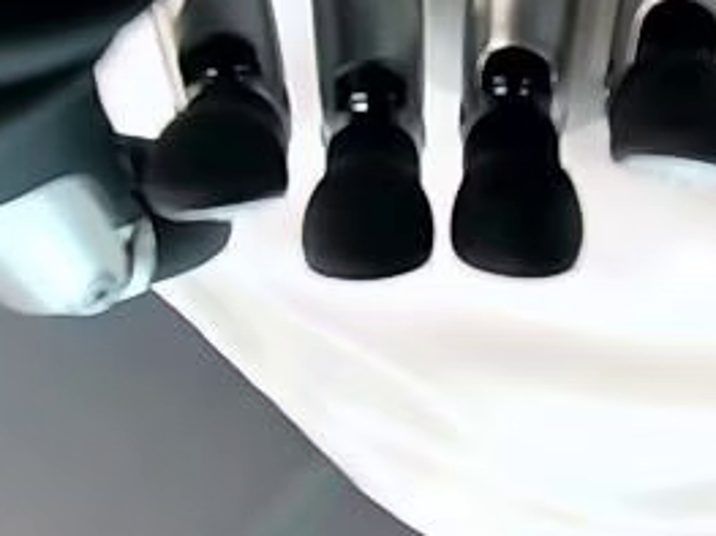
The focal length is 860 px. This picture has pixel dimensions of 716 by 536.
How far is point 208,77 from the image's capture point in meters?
0.12

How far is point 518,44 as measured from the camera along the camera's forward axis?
0.12 m

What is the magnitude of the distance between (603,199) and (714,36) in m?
0.09

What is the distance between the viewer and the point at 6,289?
11.2 cm

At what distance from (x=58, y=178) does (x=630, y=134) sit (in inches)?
2.58

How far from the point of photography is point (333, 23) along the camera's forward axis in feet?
0.39

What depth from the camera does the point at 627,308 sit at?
0.20m

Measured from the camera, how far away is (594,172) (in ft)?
0.61

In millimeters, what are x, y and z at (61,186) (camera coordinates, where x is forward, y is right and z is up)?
(100, -33, 9)

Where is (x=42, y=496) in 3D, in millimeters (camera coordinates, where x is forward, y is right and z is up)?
(881, -308, -224)

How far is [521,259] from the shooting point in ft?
0.36

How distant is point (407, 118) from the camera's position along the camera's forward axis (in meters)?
0.12

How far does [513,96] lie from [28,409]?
0.87 metres

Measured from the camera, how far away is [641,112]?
10.1cm

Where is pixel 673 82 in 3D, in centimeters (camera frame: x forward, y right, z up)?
(10.1, 3.8, 2.2)
